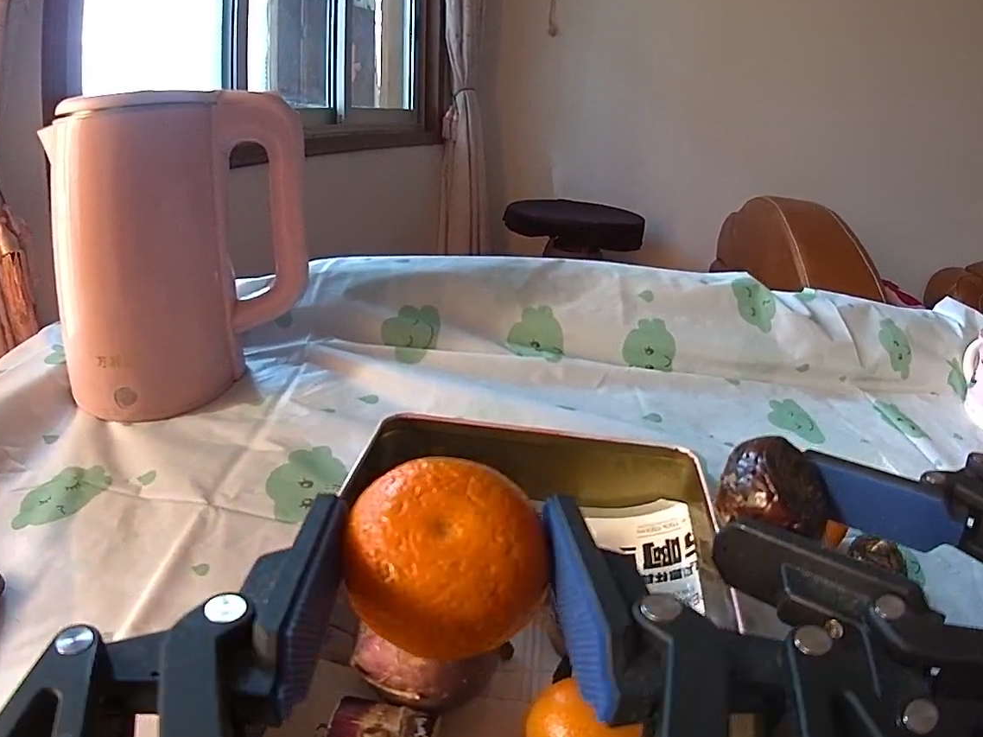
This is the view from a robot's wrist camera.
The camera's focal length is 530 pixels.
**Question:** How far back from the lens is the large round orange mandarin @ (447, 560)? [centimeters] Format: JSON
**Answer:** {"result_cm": 9.8}

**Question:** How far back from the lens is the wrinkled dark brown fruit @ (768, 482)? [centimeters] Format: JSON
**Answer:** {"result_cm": 10.7}

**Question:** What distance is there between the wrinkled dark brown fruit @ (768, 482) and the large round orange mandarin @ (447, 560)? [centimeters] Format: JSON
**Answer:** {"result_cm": 7.8}

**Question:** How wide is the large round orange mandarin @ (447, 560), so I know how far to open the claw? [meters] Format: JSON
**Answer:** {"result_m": 0.042}

